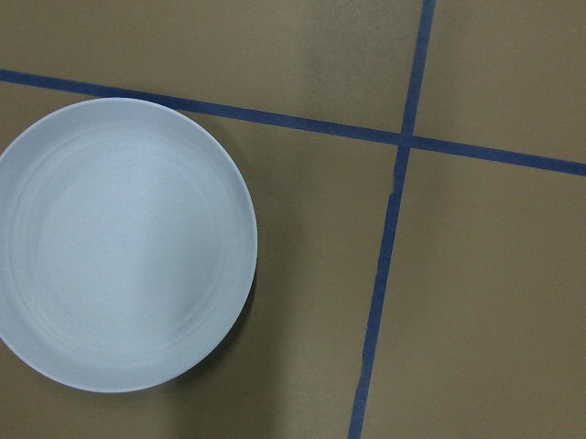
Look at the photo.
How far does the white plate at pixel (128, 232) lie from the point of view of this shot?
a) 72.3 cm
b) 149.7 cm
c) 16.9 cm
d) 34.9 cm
d) 34.9 cm

